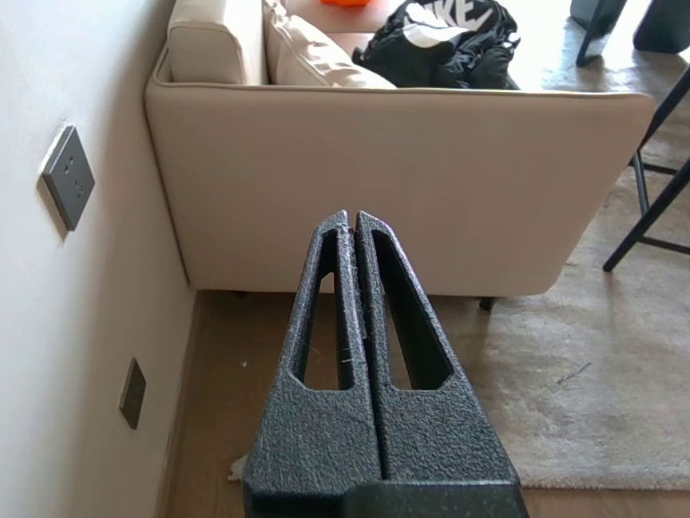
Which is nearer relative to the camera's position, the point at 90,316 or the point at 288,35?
the point at 90,316

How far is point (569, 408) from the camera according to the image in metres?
1.24

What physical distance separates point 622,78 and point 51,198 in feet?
7.84

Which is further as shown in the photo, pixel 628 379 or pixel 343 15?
pixel 343 15

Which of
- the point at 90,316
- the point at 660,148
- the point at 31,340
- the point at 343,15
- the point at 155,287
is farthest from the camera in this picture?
the point at 660,148

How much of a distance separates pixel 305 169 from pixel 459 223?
1.087 ft

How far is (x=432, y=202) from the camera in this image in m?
1.00

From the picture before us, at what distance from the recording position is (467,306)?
4.586ft

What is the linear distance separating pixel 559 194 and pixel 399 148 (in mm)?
330

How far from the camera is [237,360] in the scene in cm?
124.4

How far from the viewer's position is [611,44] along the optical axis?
8.126ft

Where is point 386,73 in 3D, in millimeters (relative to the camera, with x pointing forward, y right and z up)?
(1221, 91, 427)

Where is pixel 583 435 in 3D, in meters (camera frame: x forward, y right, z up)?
(1.195, 0.522, -0.390)

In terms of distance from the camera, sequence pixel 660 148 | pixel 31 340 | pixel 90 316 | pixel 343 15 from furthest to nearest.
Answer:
pixel 660 148
pixel 343 15
pixel 90 316
pixel 31 340

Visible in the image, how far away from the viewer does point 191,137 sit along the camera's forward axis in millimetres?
858

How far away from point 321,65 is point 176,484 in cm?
88.0

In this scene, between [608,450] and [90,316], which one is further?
[608,450]

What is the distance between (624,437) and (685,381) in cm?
24.5

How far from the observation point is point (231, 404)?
117.2 cm

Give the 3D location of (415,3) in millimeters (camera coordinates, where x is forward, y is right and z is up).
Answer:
(1337, 174, 645)

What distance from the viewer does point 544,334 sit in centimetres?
136.2

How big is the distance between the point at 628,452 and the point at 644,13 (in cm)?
207.6

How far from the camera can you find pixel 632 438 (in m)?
1.20
